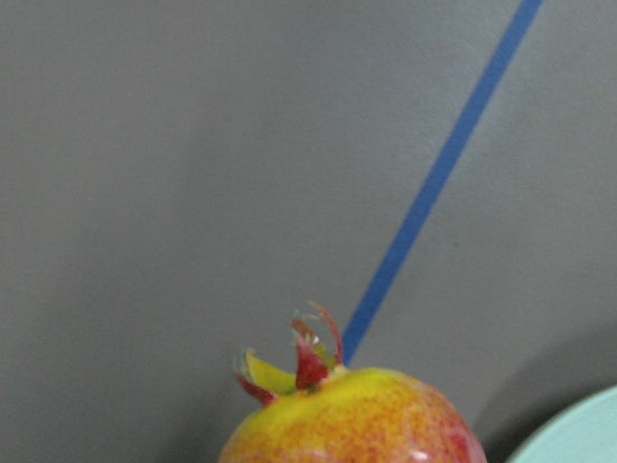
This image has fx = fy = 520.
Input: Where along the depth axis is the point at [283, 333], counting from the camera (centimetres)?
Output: 25.9 centimetres
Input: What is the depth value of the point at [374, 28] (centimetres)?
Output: 27.2 centimetres
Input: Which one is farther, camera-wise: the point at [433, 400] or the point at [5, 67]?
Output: the point at [5, 67]
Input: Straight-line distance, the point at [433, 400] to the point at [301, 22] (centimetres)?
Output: 20.6 centimetres
